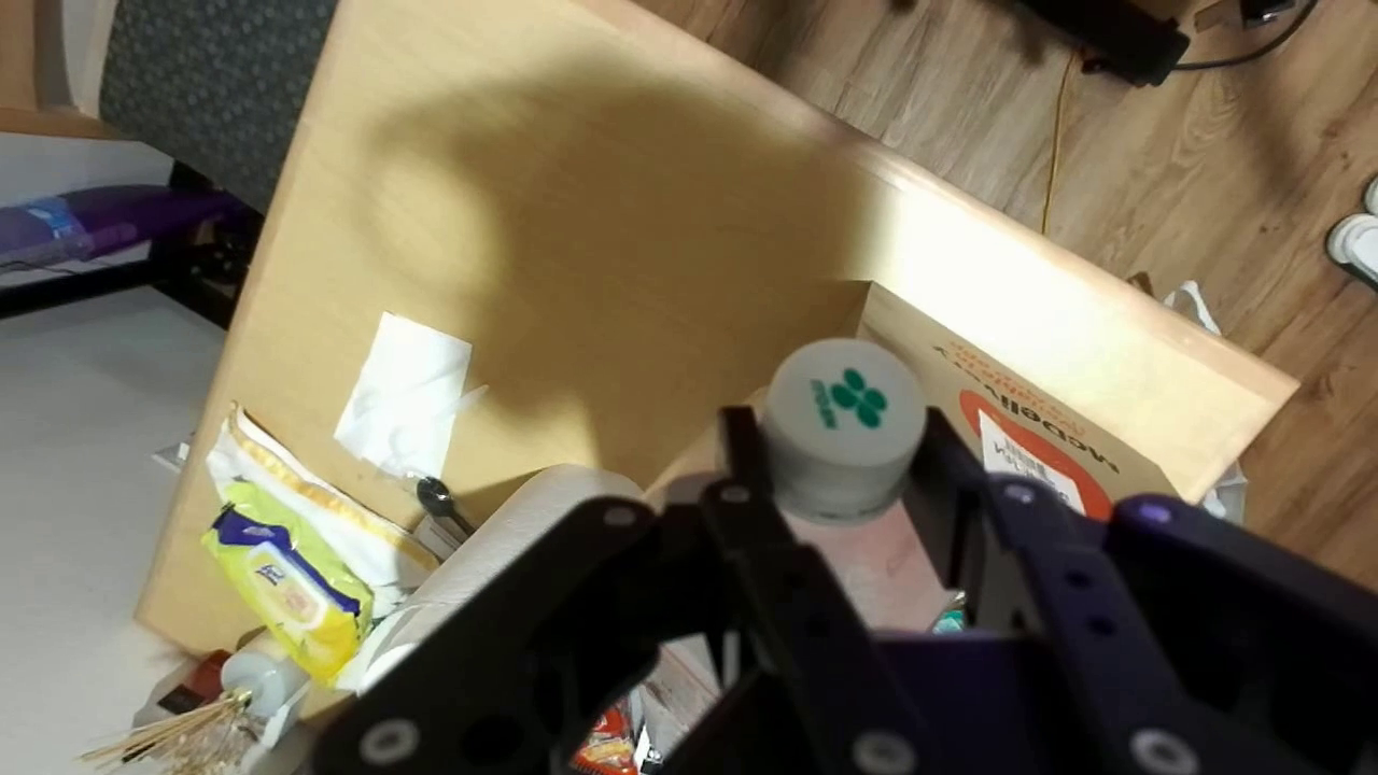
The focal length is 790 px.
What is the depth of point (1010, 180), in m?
1.35
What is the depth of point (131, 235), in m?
1.48
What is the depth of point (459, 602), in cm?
56.8
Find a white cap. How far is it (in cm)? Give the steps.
Location: (844, 399)
Endpoints: (814, 519), (865, 342)
Apparent span = √((865 - 814)² + (519 - 342)²) = 184 px
Actual span ≈ 3.8 cm
Depth = focal length · actual span / apparent span = 790 · 3.8 / 184 = 16.3 cm
